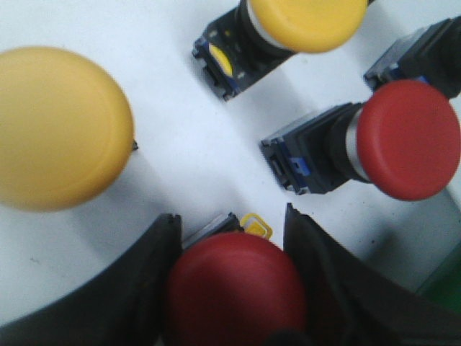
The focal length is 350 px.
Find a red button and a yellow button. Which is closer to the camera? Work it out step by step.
Red button: at (408, 136), depth ~ 10.9 cm
Yellow button: at (66, 120), depth ~ 7.9 cm
Comparison: 7.9 < 10.9
Answer: yellow button
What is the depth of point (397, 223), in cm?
19.8
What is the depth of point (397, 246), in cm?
19.7
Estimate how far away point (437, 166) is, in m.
0.111
